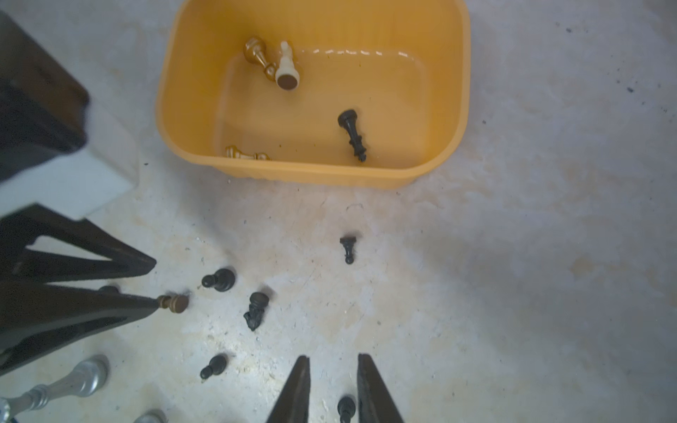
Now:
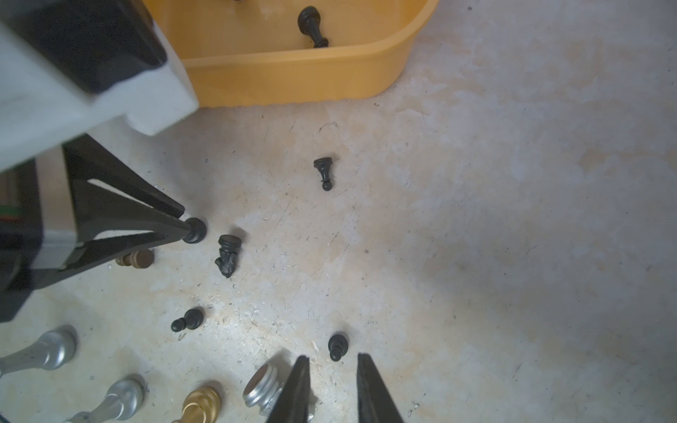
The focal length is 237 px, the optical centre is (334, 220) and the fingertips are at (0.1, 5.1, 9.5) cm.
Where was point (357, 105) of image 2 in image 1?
[381, 192]
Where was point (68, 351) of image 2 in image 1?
[100, 380]
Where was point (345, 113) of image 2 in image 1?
[370, 197]
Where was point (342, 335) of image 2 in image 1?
[351, 398]
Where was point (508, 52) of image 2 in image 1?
[514, 164]
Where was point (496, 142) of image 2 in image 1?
[500, 240]
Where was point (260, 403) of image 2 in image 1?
out of view
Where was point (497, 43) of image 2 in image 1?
[506, 154]
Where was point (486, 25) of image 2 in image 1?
[497, 138]
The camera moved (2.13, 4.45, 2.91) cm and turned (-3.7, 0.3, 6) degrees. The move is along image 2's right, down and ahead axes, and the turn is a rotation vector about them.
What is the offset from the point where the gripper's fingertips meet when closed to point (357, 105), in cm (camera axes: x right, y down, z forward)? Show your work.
Match in image 1: (381, 192)
Lens distortion: small, but non-square pixels can throw off triangulation
Depth ≈ 19.9 cm
Right of the camera ≈ 1.9 cm
Down from the camera ≈ -9.0 cm
From the fingertips = (right, down, depth) − fingertips = (1.9, -9.0, 19.9) − (0.1, 5.1, 9.5) = (1.8, -14.1, 10.4) cm
Between the fingers? no
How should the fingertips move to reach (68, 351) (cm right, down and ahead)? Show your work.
Match in image 1: (100, 380)
Lens distortion: small
With the camera's turn undone = (100, 380) rotated by (3.7, -0.3, -6) degrees = (124, 382)
Disparity in x = 124 − 68 = 56 px
Pixels from centre = 124 − 334 = -210 px
Depth = (focal length × move right − pixels from centre × move ahead) / disparity = (237 × 2.13 − (-210) × 2.91) / 56 = (504.81 − (-611.1)) / 56 = 1115.91 / 56 = 19.9 cm
Right of the camera ≈ -22.4 cm
Down from the camera ≈ 10.2 cm
From the fingertips = (right, down, depth) − fingertips = (-22.4, 10.2, 19.9) − (0.1, 5.1, 9.5) = (-22.5, 5.1, 10.4) cm
Between the fingers? no
